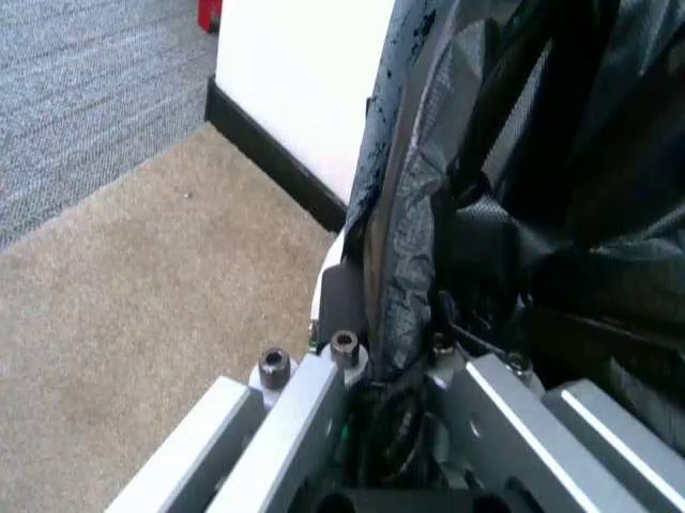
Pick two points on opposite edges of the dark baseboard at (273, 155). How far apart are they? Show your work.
True span ≈ 4.9 cm
Opposite edges: (261, 168), (282, 146)
Span in the image = sqrt((282 - 261)^2 + (168 - 146)^2) = 30 px
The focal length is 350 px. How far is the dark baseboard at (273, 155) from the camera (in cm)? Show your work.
Distance from the camera = focal length * true span / span in the image = 350 * 4.9 / 30 = 57.2 cm
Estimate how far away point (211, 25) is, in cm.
71.0
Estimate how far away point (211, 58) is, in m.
0.681
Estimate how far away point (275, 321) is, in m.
0.452
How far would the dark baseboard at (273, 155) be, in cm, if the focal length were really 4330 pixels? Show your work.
Distance from the camera = focal length * true span / span in the image = 4330 * 4.9 / 30 = 707.2 cm
